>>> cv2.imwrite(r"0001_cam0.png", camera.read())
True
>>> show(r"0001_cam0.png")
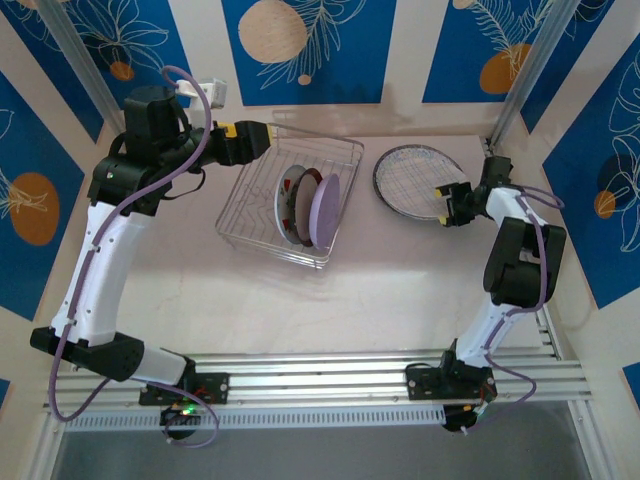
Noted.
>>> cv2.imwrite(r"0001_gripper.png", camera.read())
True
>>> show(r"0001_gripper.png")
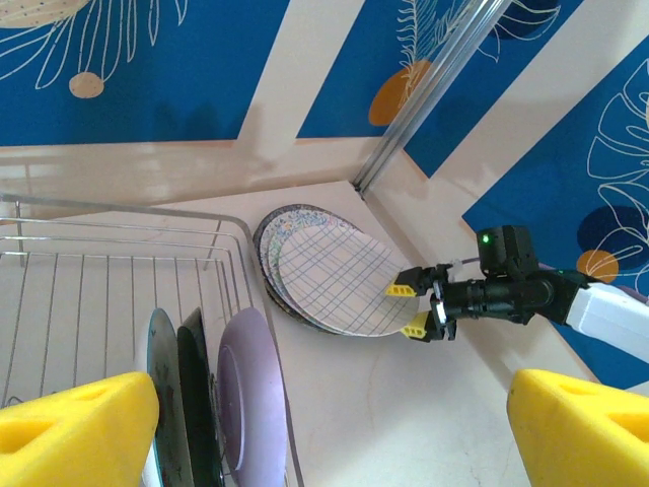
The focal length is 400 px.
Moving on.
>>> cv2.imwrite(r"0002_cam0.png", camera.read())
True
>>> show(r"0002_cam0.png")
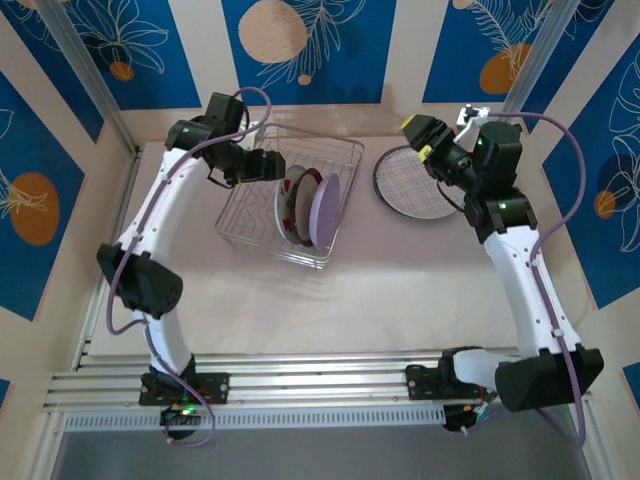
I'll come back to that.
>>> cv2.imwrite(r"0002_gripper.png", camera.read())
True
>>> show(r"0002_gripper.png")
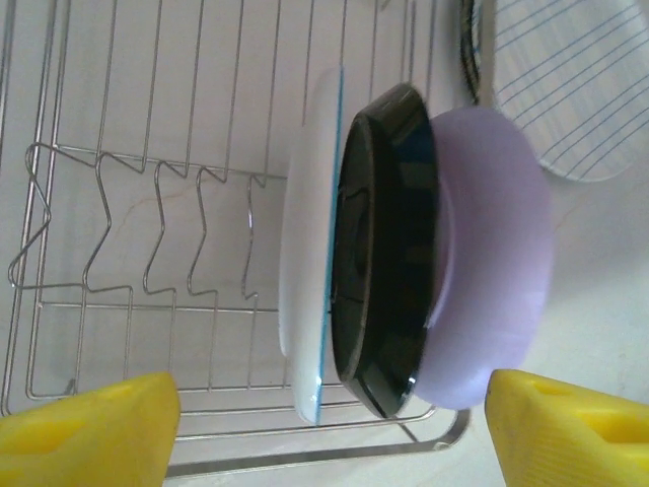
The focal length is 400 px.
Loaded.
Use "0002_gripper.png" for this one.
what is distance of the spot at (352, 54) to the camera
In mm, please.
360 mm.

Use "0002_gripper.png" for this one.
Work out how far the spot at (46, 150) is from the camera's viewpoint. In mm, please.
286 mm.

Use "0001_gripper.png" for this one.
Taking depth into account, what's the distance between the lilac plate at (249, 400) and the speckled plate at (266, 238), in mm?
363 mm.

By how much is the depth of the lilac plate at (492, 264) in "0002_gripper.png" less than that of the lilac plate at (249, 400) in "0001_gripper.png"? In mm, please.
162 mm.

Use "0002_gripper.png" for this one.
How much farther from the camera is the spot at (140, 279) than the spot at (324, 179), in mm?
154 mm.

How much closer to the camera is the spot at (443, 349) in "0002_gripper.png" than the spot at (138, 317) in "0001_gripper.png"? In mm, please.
306 mm.

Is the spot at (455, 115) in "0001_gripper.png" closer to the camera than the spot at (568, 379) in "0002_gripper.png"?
No.

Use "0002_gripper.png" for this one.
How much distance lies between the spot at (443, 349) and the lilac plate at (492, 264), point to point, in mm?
52 mm.

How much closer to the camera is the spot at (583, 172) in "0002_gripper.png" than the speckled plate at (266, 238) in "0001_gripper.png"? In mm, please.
253 mm.

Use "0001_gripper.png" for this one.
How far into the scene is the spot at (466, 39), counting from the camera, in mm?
742 mm.

